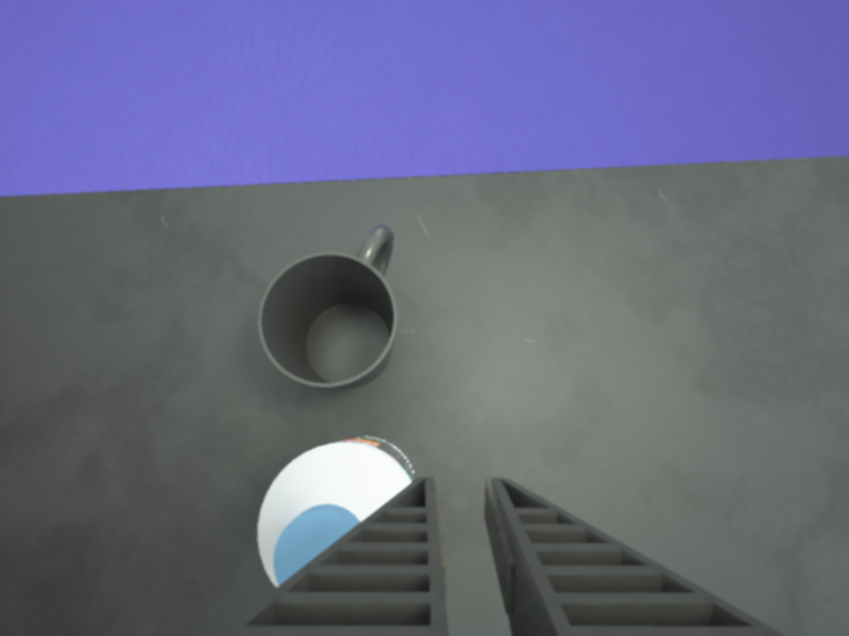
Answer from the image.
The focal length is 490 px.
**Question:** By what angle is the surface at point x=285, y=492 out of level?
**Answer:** 56 degrees

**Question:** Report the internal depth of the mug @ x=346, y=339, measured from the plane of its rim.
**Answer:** 8.6 centimeters

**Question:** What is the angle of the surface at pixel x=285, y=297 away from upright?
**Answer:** 3 degrees

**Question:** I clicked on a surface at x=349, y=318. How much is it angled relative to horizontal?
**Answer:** 0 degrees

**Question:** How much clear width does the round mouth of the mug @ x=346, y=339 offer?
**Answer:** 6.8 centimeters

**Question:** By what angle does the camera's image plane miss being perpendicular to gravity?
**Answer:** 12 degrees

